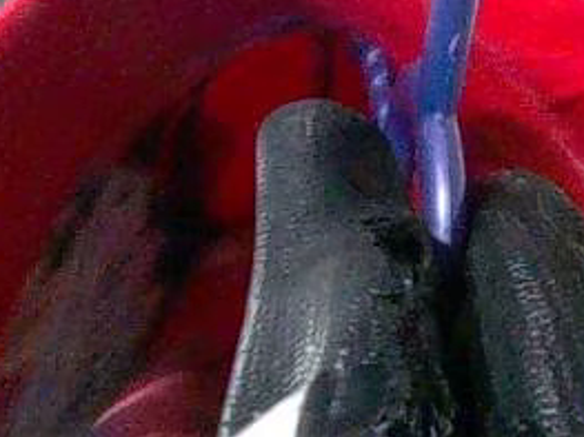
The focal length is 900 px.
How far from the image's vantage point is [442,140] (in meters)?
0.089

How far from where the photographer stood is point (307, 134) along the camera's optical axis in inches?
3.28

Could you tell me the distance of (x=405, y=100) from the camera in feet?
0.312

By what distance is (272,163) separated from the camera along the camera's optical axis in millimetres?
83

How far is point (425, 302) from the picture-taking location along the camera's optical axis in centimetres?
6.6

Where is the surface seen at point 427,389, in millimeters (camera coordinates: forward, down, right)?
(61, 11, 9)

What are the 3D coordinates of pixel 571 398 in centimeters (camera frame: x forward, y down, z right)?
(6.0, 1.2, 1.9)

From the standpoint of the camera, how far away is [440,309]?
7.0cm

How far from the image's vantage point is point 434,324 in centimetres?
6.6

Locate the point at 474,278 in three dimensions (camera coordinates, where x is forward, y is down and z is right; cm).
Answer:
(7.3, 0.5, 1.5)

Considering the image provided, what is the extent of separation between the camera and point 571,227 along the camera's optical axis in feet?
0.249

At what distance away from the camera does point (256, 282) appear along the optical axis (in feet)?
0.231
